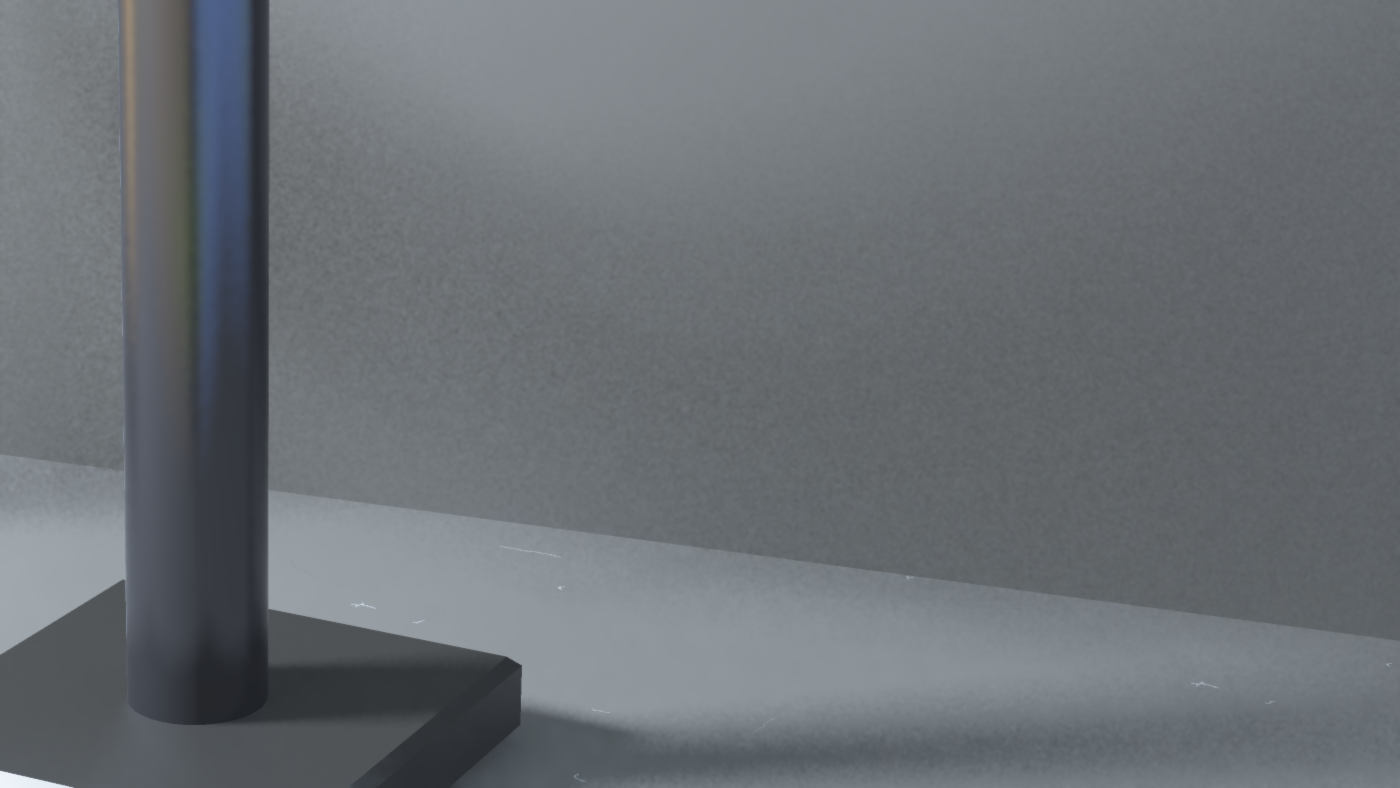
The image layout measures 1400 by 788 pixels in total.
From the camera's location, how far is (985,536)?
61.1 cm

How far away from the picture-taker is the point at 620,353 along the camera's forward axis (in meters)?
0.619

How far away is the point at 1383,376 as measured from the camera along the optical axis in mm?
582

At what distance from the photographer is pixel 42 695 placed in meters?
0.508

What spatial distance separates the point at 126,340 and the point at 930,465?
183 mm

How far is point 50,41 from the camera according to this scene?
0.630 metres

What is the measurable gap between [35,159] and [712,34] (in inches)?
5.72

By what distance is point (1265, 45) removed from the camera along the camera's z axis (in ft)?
1.869

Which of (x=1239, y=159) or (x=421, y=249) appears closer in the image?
(x=1239, y=159)

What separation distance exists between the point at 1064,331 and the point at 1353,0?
82 mm

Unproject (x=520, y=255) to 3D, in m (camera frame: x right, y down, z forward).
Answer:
(-0.035, -0.027, 0.618)

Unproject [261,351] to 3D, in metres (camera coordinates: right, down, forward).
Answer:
(-0.068, -0.007, 0.489)

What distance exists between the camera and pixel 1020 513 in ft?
1.994

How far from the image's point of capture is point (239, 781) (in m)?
0.481

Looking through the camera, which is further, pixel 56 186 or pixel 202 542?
pixel 56 186

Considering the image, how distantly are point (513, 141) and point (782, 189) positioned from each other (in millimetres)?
54

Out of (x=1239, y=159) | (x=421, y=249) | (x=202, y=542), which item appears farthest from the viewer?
(x=421, y=249)

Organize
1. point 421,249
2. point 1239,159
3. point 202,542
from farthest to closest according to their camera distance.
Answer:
point 421,249 > point 1239,159 > point 202,542

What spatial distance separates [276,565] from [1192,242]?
0.608ft

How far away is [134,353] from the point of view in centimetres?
48.4

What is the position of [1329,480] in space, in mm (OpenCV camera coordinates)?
(118, 16, 590)

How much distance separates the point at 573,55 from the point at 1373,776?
20.2 cm
